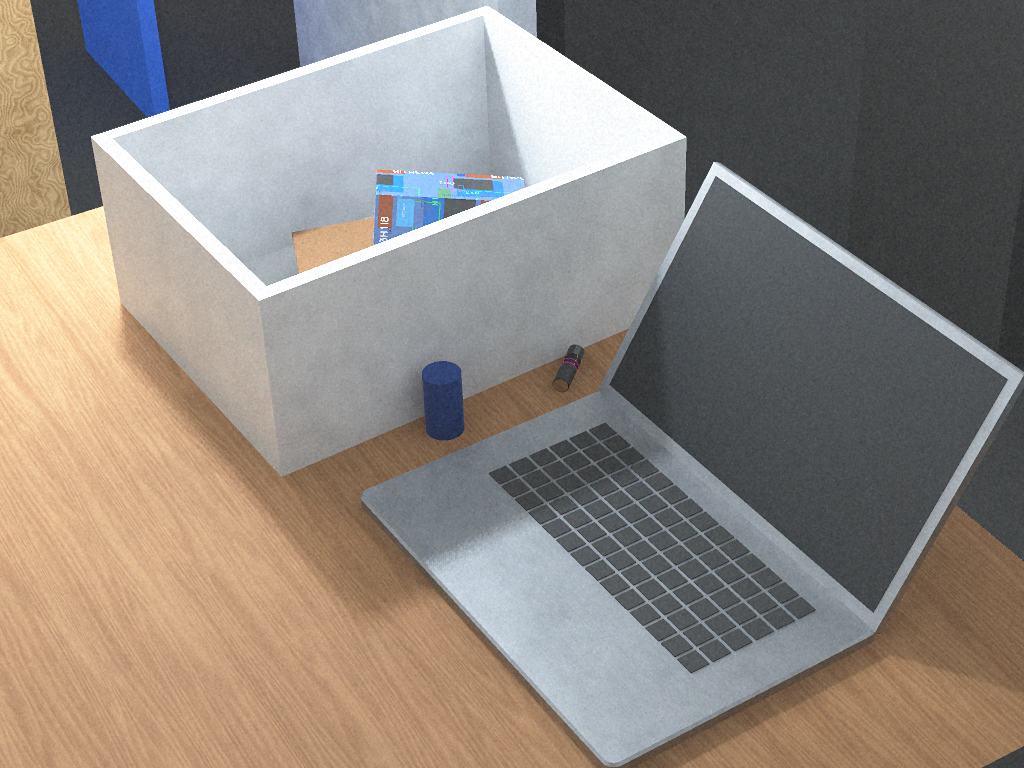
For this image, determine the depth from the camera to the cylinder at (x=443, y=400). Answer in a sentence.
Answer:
The camera is 1.60 m from the cylinder at (x=443, y=400).
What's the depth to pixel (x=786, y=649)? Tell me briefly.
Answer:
About 1.41 m from the camera.
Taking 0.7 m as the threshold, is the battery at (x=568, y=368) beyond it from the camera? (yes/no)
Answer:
yes
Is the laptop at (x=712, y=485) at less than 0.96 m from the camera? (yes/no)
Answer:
no
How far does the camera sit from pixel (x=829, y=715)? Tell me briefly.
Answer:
1.37 m.
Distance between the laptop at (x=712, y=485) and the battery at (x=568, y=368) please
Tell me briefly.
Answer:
Around 0.19 m.
